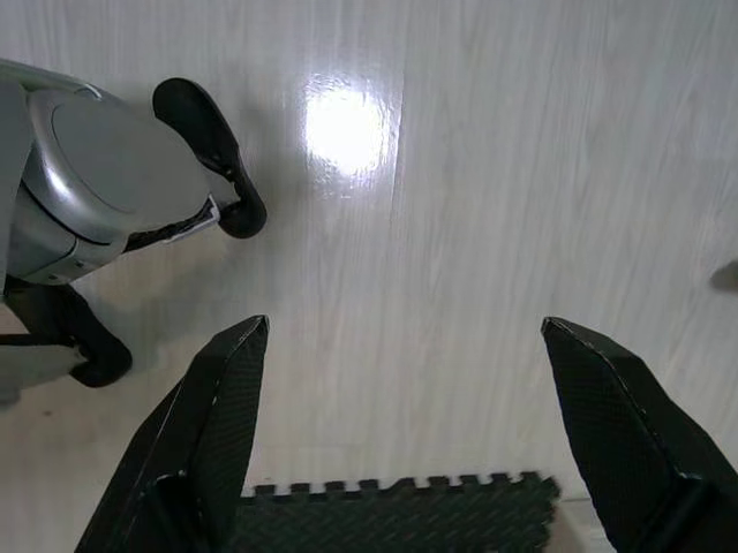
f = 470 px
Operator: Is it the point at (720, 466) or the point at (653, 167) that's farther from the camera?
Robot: The point at (653, 167).
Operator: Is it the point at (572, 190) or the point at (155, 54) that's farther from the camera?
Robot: The point at (572, 190).
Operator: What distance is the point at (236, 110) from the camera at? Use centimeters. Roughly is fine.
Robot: 54 cm.
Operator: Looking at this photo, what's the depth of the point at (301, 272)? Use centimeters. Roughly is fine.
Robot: 60 cm.
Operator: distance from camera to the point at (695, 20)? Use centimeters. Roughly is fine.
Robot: 56 cm.
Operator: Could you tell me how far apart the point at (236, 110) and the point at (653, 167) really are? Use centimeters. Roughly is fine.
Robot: 53 cm.
